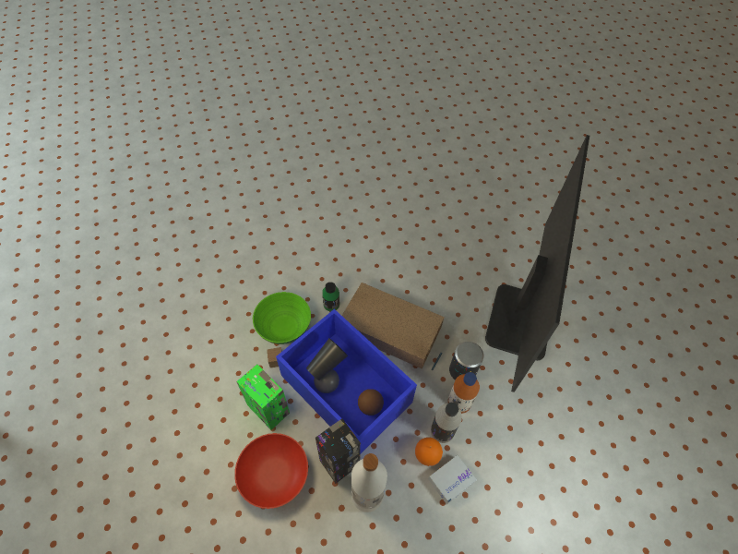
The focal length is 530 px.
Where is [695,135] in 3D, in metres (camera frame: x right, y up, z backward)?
(1.238, 0.537, -2.026)

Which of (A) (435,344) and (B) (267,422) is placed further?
(A) (435,344)

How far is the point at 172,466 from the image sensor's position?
130.8cm

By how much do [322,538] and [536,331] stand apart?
682 millimetres

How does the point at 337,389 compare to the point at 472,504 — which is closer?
the point at 472,504

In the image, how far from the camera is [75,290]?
1582 mm

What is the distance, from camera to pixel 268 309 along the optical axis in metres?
1.531

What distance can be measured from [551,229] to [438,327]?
40.3 cm

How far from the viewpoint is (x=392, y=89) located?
7.018ft

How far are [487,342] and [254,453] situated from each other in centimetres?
69.4

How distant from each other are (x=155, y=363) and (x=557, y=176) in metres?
1.448

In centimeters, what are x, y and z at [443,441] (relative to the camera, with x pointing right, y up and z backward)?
(18.7, -41.5, -134.6)

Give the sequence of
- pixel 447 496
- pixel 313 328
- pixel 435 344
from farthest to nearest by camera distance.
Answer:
pixel 435 344, pixel 313 328, pixel 447 496

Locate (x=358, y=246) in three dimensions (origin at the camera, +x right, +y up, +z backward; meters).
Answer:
(-0.034, 0.095, -1.695)

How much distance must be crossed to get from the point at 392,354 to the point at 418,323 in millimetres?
111

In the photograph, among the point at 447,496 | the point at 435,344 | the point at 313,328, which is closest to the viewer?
the point at 447,496

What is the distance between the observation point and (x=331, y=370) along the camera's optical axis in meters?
1.392

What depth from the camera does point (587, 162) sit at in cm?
193.2

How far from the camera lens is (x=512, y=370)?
4.822 ft

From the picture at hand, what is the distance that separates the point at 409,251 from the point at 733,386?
977 millimetres

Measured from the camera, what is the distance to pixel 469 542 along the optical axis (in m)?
1.229

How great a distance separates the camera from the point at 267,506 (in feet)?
4.031
